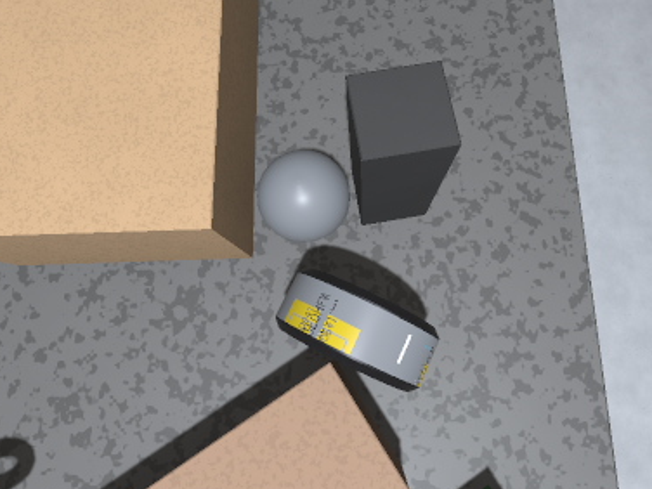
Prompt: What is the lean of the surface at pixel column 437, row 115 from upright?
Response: approx. 90 degrees

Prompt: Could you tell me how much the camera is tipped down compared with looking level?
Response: approx. 79 degrees

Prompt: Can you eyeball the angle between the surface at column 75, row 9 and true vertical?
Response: approx. 90 degrees

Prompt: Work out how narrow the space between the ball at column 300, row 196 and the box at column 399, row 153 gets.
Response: approx. 0.4 centimeters

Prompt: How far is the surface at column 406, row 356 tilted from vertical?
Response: approx. 49 degrees

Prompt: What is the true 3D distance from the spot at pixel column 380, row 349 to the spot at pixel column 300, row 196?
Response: approx. 9.5 centimeters

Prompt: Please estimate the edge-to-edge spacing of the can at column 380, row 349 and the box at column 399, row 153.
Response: approx. 4.4 centimeters

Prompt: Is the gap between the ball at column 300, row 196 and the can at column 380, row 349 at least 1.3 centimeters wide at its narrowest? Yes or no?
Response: yes

